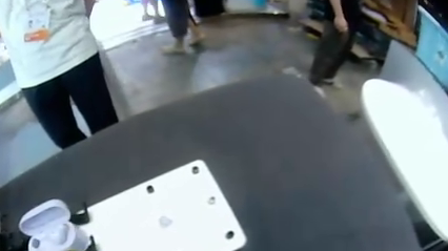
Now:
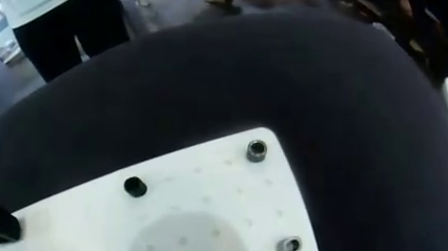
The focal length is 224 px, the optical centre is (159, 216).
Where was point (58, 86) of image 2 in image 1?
[92, 143]
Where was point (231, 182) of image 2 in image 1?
[187, 182]
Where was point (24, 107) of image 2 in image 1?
[69, 154]
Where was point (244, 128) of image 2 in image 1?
[190, 161]
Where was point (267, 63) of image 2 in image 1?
[202, 128]
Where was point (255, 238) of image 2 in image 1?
[198, 200]
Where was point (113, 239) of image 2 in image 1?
[143, 210]
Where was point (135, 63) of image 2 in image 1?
[137, 133]
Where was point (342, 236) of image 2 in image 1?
[237, 195]
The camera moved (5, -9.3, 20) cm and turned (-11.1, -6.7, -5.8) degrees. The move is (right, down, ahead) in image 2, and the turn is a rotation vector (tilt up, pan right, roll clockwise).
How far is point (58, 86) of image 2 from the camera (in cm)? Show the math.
In image 1: (92, 143)
Lens distortion: too large to triangulate
Depth by eye ≈ 21.4 cm
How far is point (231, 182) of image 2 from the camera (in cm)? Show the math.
In image 1: (187, 182)
Lens distortion: small
Corrected for the turn = (187, 182) rotated by (11.1, 6.7, 5.8) degrees = (222, 139)
Shift in y = 139 − 182 = -43 px
Pixels from centre = 139 − 216 = -77 px
Depth = (focal length × move down − pixels from centre × move ahead) ÷ shift = (224 × (-9.3) − (-77) × 20) ÷ (-43) = (-2083.2 − (-1540)) ÷ (-43) = -543.2 ÷ (-43) = 12.6 cm
